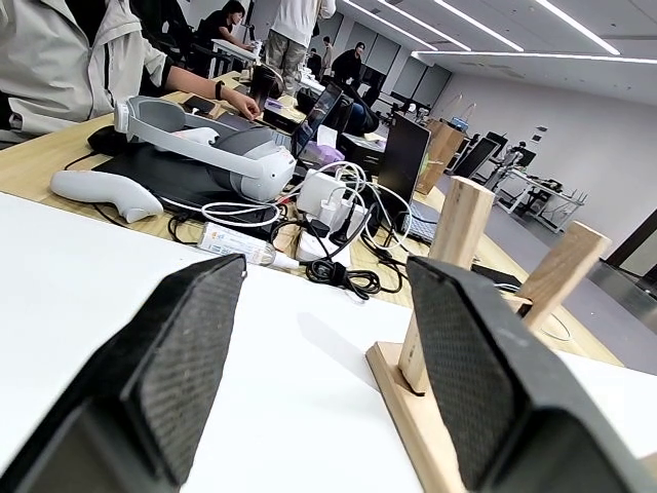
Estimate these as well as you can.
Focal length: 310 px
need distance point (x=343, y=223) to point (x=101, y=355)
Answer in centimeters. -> 51.3 centimeters
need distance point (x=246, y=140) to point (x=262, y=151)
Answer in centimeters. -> 3.0 centimeters
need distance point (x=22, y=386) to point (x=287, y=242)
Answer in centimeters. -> 37.8 centimeters
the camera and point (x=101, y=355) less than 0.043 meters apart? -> nope
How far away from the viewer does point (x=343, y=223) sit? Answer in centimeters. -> 55.7 centimeters
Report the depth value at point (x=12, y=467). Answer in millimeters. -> 39 millimeters
